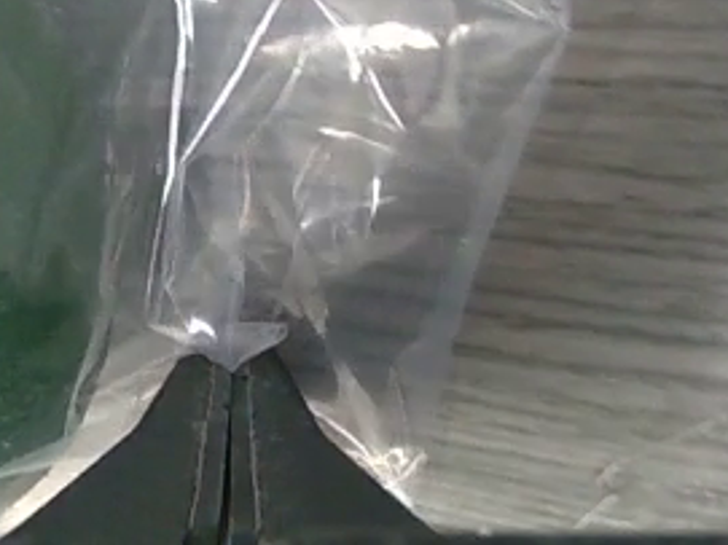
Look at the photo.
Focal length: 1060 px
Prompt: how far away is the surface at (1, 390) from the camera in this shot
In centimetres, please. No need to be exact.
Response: Roughly 11 centimetres

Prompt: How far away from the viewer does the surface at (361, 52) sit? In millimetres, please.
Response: Roughly 122 millimetres

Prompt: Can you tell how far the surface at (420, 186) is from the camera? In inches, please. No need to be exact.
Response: Roughly 5 inches

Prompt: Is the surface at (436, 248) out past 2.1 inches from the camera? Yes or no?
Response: Yes

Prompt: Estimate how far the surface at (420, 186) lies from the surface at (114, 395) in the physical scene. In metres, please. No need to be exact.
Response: Roughly 0.05 metres

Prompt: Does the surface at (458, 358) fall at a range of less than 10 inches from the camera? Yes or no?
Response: Yes

